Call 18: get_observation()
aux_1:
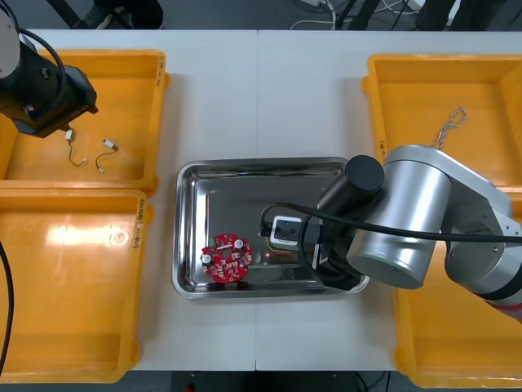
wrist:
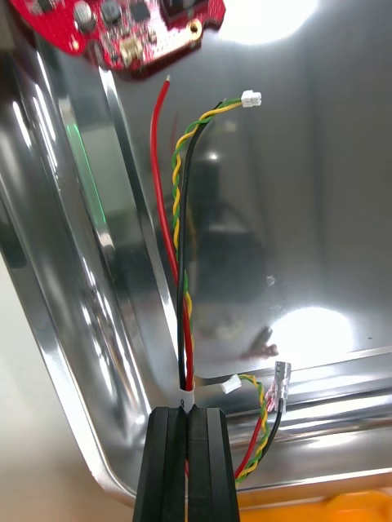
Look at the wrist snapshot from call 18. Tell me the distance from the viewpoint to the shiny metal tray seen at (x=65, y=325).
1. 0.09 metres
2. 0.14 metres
2
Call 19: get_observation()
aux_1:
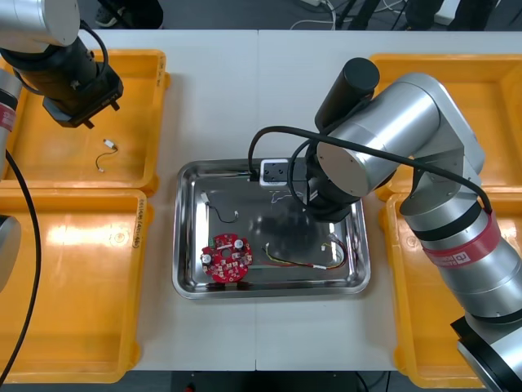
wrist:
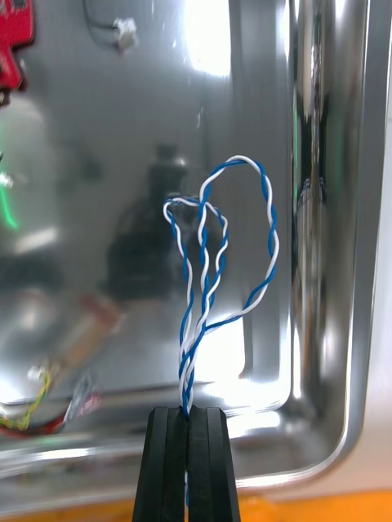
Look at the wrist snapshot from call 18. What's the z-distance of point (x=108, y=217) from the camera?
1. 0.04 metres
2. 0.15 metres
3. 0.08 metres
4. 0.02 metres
2
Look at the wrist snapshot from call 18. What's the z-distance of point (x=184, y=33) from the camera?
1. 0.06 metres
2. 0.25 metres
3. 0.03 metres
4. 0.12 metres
4
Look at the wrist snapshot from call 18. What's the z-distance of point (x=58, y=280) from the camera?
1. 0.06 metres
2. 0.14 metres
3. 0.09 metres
2
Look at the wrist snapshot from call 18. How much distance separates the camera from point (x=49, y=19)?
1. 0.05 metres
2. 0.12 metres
2
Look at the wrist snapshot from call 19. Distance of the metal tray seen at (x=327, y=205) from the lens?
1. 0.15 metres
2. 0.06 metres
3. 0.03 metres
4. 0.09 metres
1
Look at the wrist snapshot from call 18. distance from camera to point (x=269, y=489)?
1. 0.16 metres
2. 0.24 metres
1
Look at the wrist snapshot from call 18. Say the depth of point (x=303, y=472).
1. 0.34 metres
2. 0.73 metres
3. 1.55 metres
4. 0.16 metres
4
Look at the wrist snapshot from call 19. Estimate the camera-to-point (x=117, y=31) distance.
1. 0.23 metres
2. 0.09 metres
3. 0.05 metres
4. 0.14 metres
4
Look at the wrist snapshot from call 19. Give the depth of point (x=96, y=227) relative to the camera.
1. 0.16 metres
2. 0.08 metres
1
